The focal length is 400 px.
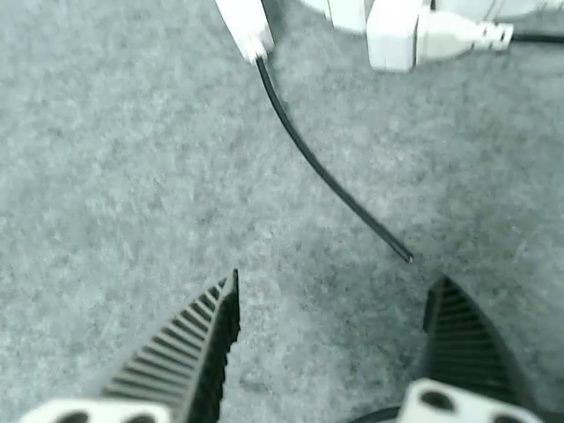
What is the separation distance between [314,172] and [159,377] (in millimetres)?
108

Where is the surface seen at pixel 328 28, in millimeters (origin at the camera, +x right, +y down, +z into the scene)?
(25, -82, 179)

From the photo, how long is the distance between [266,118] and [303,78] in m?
0.024

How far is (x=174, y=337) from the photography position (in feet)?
0.316

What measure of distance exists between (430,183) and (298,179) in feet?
0.174

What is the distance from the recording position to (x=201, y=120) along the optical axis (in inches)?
7.32

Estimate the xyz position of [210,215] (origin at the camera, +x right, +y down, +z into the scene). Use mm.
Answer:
(-28, 2, 177)

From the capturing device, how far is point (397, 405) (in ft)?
0.493

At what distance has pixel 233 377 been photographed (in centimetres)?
16.2

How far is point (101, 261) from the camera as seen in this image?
0.185 metres

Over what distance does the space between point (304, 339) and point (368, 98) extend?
103mm

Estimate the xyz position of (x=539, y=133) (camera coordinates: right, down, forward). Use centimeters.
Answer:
(10.2, -3.0, 15.4)

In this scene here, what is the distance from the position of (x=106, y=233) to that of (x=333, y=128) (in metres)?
0.115

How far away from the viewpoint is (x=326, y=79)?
0.573 feet

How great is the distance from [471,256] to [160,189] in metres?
0.134

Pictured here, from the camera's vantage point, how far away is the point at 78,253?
18.9cm

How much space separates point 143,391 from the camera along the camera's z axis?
8.0cm

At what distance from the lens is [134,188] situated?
0.188 meters
